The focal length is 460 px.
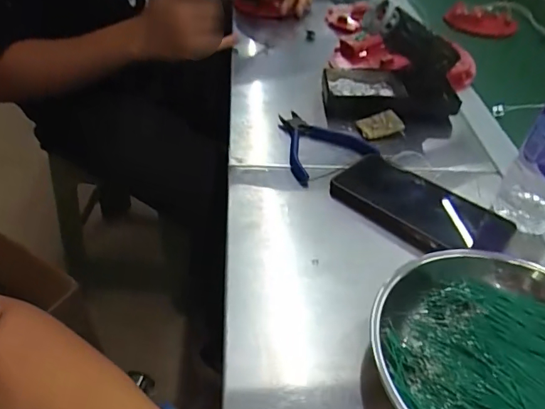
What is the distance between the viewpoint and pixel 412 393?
0.982 feet

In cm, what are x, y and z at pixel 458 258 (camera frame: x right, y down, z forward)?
(15.0, 4.6, 37.7)

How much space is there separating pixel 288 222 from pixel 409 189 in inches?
5.31

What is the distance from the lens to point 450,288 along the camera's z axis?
372 millimetres

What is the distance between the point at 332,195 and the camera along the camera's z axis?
47.4 cm

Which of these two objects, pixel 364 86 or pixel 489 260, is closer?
pixel 489 260

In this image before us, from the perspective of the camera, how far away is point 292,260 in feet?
1.316

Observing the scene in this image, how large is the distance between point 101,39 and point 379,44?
446 mm

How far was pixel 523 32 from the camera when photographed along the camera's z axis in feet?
2.938

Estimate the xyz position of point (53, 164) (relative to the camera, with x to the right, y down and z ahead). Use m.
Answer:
(-0.479, -0.086, 0.982)

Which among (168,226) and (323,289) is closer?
(323,289)

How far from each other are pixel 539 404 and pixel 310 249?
20.1cm

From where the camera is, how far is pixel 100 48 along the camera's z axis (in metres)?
0.771

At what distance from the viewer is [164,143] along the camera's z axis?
2.835 ft

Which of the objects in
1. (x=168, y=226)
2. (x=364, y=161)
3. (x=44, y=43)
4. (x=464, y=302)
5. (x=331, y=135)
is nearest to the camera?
(x=464, y=302)

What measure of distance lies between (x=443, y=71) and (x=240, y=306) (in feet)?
1.397

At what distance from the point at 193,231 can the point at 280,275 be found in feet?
2.221

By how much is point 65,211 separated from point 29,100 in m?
0.316

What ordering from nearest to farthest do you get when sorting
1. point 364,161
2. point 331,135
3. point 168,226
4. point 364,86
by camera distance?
point 364,161 < point 331,135 < point 364,86 < point 168,226

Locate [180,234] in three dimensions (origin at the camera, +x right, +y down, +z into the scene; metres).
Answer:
(-0.217, 0.073, 1.055)

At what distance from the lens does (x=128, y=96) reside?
0.804 meters

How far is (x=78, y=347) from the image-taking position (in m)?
0.307
